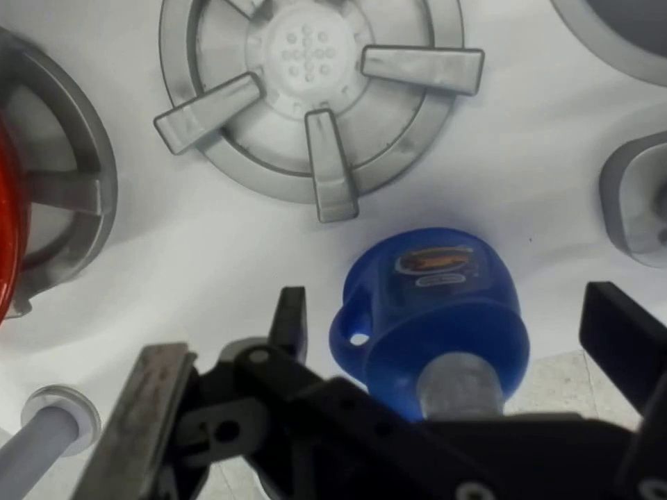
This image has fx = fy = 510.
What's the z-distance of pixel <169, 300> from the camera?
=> About 0.266 m.
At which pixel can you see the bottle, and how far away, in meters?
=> <428, 278>, 0.178 m
